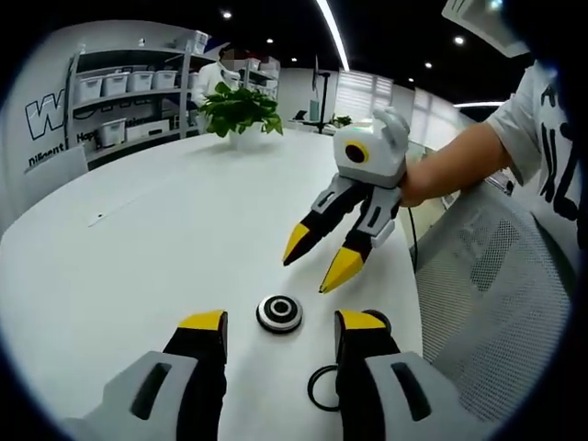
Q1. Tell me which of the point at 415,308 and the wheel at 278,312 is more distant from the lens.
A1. The point at 415,308

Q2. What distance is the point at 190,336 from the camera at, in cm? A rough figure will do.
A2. 7 centimetres

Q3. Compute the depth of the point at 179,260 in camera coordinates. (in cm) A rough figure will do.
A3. 22 centimetres

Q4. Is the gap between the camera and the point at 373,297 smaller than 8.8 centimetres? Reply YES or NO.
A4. NO

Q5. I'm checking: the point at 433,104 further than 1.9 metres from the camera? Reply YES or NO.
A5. YES

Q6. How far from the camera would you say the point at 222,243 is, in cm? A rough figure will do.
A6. 27 centimetres

